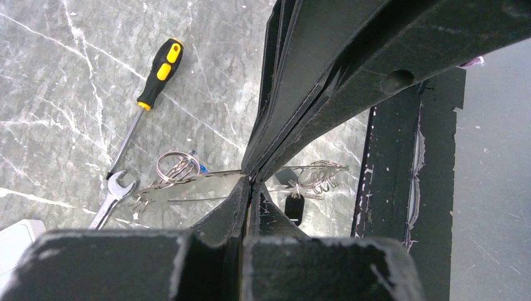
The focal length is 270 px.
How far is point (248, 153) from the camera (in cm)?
13.0
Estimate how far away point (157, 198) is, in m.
0.326
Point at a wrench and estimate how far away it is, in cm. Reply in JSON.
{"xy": [118, 192], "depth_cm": 32.0}
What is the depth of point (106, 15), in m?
0.395
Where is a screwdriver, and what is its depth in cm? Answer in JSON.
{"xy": [168, 56], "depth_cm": 34.8}
